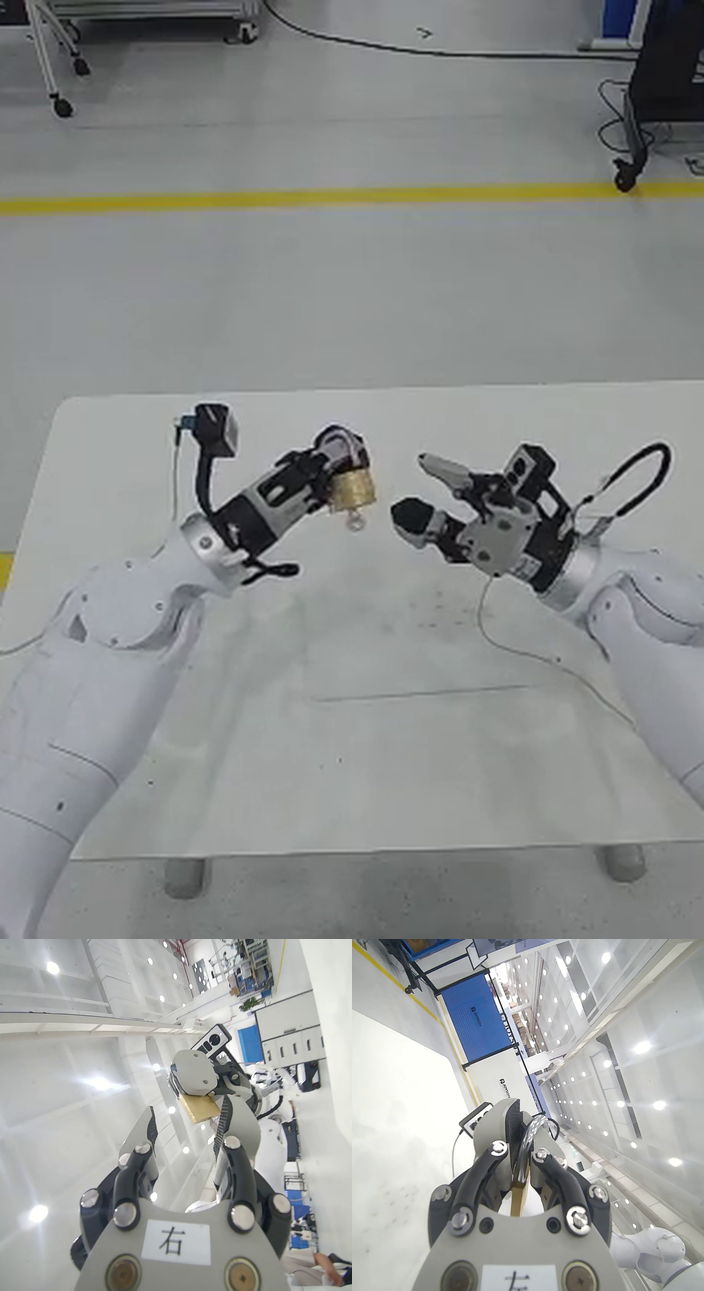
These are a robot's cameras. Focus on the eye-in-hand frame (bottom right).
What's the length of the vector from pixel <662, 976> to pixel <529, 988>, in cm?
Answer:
Approx. 501 cm
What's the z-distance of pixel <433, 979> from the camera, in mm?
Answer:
Approx. 2621 mm
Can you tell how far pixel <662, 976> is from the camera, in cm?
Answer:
Approx. 403 cm
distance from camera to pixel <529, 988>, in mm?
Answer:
Approx. 6926 mm
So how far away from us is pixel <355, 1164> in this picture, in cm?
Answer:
Approx. 19 cm
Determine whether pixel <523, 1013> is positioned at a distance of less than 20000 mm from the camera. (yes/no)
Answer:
Yes
